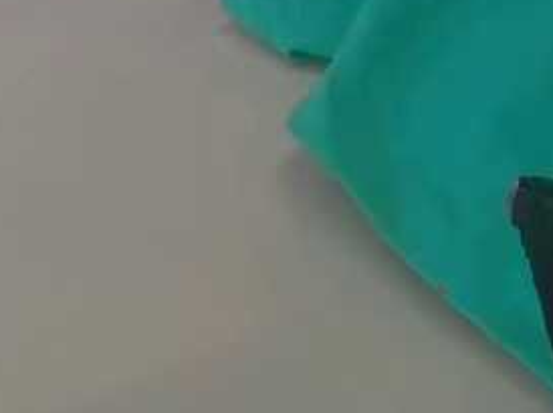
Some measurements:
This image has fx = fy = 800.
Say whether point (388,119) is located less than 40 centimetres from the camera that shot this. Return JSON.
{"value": true}
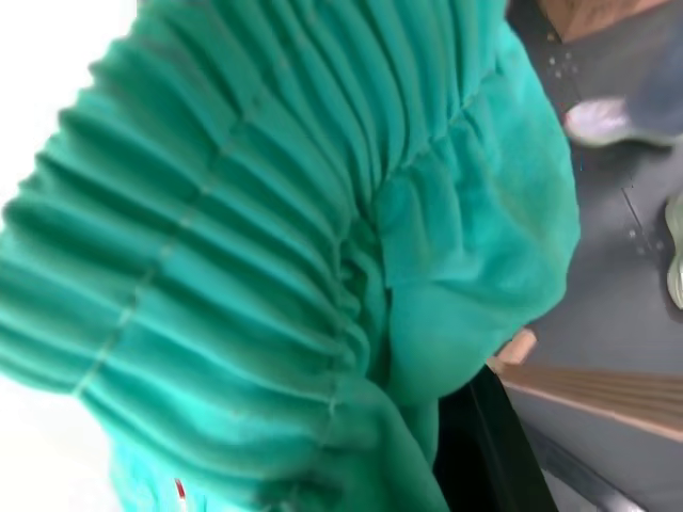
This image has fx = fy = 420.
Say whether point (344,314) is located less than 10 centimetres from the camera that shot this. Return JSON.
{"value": true}
